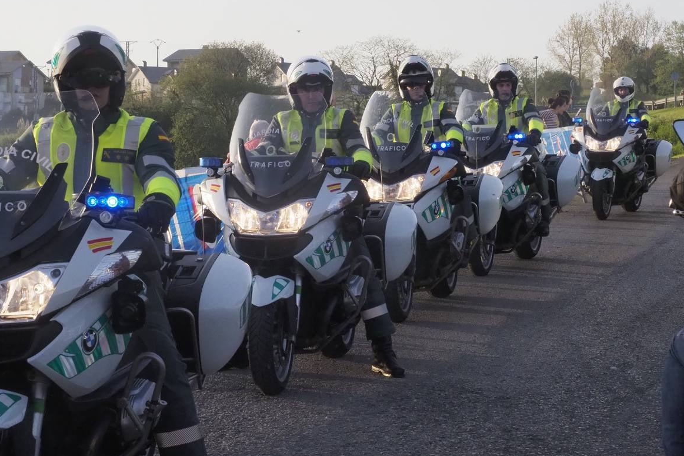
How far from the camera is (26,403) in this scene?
3.14m

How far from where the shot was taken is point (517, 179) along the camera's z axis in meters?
10.3

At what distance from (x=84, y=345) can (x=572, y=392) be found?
10.6 feet

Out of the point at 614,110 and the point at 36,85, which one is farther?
the point at 614,110

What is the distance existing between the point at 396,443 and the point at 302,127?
7.54ft

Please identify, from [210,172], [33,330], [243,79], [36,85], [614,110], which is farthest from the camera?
[243,79]

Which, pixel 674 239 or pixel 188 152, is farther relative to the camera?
pixel 188 152

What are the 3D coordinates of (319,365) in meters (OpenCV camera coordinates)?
(-0.15, 0.88, 6.47)

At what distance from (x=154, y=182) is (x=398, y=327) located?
3.76 meters

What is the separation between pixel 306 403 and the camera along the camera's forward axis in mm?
5565

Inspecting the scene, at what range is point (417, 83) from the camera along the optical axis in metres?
8.88

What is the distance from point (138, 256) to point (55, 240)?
1.06 ft

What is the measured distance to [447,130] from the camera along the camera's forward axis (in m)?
9.18

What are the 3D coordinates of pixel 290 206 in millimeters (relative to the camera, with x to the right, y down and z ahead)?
(-287, -121, 5630)

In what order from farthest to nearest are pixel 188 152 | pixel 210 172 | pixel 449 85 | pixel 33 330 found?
pixel 188 152, pixel 449 85, pixel 210 172, pixel 33 330

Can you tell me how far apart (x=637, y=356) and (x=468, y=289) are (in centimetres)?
279

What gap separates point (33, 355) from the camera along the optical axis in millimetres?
3127

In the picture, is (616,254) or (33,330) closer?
(33,330)

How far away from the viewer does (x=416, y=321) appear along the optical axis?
782 centimetres

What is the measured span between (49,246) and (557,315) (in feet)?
17.6

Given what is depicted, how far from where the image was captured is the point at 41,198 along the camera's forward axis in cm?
332

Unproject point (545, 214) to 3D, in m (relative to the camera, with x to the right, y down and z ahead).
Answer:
(2.13, -0.14, 10.60)

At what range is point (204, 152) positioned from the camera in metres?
28.7
